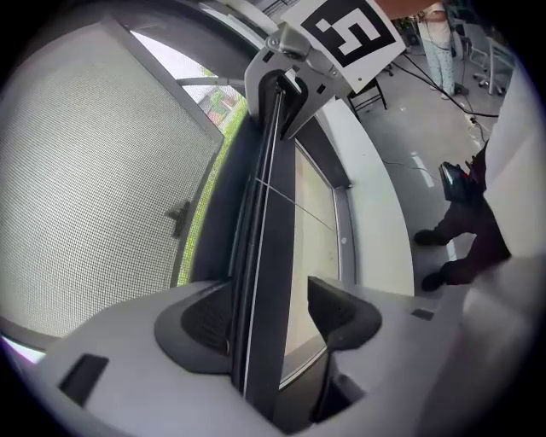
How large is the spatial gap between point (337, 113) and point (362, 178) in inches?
37.09

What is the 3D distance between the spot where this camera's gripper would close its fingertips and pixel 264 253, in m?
0.029

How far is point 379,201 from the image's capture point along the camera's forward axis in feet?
2.073

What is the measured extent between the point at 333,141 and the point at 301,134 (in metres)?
0.717

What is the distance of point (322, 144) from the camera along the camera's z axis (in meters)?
0.536

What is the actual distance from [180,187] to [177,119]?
0.843ft

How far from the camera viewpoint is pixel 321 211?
70.8 centimetres

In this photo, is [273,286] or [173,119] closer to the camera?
[273,286]

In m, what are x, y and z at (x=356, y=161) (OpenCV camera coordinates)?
(0.618, -0.408, 0.801)

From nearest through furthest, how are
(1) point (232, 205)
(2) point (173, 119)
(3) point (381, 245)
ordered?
1. (1) point (232, 205)
2. (2) point (173, 119)
3. (3) point (381, 245)

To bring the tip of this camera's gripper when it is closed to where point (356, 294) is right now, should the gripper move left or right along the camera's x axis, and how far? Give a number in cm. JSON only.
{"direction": "right", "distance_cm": 3.5}

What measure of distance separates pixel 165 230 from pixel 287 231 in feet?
1.193

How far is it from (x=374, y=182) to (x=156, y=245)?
1.094m

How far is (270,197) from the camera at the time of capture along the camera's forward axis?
0.419 feet

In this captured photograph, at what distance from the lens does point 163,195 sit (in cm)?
31.0

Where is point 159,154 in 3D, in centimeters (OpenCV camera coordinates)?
(-34.0, -18.9, 29.3)

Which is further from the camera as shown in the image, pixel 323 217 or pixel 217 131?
pixel 323 217

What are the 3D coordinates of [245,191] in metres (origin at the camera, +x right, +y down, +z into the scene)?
(-0.024, -0.023, 0.114)

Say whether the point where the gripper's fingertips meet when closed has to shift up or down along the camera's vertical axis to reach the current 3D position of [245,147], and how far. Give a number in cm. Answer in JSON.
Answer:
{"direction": "up", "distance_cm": 12.6}

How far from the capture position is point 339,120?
1.019m

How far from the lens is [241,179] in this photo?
113 mm

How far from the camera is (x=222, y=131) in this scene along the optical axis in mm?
477

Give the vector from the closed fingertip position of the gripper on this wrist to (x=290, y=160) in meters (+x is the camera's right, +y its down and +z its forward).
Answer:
(0.020, -0.136, 0.068)

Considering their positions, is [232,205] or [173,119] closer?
[232,205]

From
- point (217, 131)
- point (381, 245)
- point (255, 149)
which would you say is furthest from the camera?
point (381, 245)

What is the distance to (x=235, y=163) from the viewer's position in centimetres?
11.1

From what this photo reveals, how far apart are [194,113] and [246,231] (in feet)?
1.883
